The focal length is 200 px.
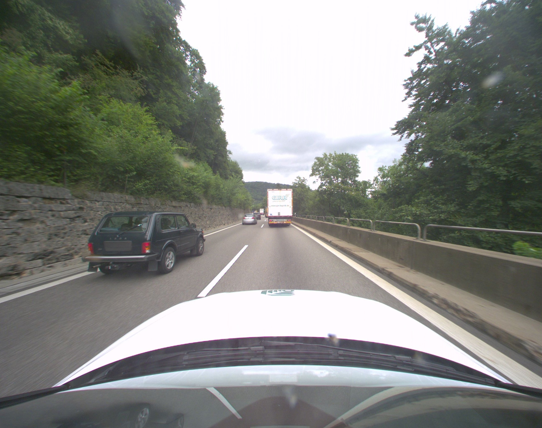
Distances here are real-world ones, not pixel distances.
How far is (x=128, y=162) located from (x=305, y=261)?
9101mm

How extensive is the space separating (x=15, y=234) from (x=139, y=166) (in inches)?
216

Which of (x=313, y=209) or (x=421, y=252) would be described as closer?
(x=421, y=252)

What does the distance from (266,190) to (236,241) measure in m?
9.50

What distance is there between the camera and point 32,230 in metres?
5.33

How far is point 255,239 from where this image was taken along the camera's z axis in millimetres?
11665

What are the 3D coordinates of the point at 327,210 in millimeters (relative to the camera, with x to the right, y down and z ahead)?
(9837, -670, 35196)

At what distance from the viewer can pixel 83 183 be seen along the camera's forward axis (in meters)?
7.44

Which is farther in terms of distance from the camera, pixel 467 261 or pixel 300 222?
pixel 300 222

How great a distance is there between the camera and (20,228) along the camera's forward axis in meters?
5.11

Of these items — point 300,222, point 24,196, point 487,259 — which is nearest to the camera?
point 487,259

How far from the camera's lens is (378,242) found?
6.58 m

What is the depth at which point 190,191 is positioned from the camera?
51.6 ft

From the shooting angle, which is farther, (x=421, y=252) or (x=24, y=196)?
(x=24, y=196)

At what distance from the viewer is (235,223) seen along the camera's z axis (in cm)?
3094

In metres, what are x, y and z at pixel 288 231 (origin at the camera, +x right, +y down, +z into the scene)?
(1.45, 1.40, 17.00)

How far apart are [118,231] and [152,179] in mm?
7970

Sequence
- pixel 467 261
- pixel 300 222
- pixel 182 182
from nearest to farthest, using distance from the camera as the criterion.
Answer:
pixel 467 261 → pixel 182 182 → pixel 300 222

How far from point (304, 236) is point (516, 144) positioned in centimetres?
994

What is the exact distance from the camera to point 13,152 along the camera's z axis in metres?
5.47

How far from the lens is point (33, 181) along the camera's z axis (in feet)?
19.3

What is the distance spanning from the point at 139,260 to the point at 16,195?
4.05m

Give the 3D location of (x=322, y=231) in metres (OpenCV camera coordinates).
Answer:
(3.67, 1.24, 14.29)
